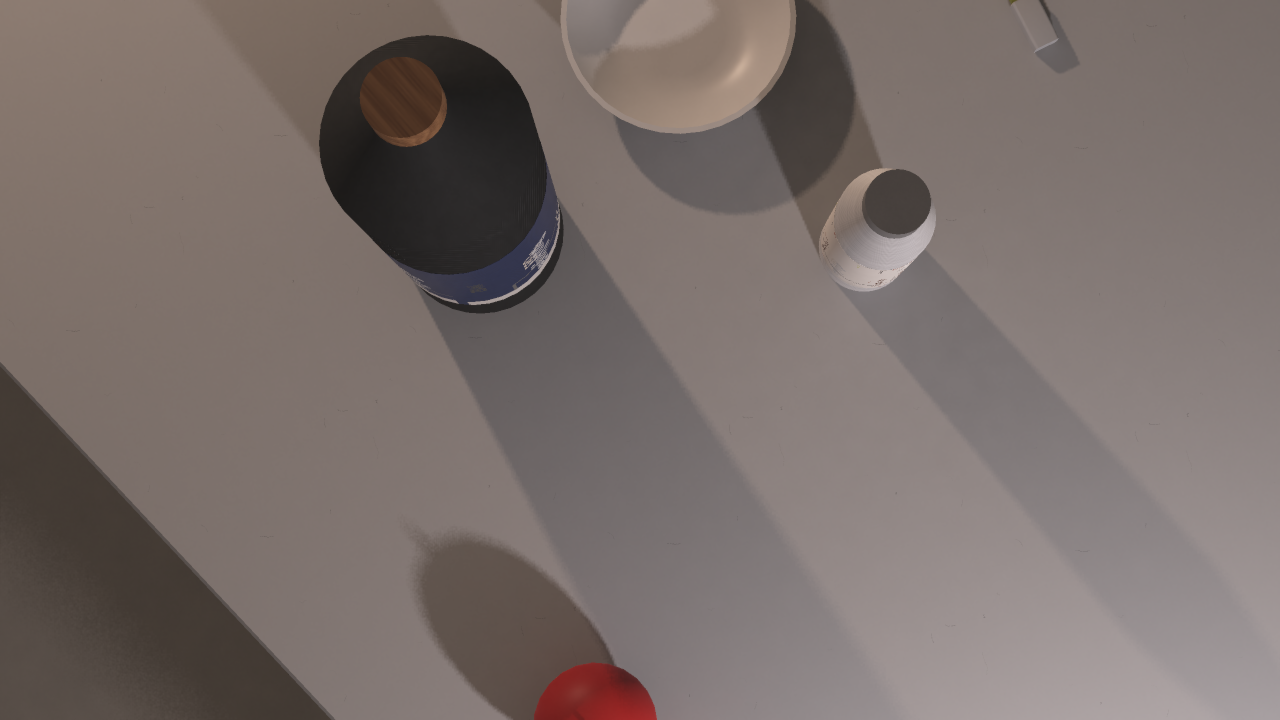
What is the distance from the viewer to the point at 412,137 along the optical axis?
67.5 cm

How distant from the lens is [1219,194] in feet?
3.224

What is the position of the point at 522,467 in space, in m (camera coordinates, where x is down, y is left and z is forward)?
(0.056, 0.062, 0.973)

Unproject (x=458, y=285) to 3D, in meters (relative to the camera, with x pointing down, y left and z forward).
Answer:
(-0.035, 0.084, 0.863)

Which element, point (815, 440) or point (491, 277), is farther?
point (815, 440)

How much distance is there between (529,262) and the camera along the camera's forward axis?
2.915 ft

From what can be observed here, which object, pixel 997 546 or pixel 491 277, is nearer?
pixel 491 277

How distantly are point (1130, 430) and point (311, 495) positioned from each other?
0.431m

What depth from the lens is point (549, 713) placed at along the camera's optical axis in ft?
2.997

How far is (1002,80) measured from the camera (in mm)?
989

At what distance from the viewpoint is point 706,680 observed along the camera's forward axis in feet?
3.158

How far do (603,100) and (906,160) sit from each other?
0.540 feet

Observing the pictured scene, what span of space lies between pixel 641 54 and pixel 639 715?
34.6 centimetres

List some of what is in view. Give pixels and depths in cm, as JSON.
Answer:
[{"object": "bottle", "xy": [877, 229], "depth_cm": 84.6}]

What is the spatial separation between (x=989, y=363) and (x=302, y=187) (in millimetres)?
375

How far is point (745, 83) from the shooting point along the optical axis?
977 millimetres

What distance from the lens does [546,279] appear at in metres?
0.978
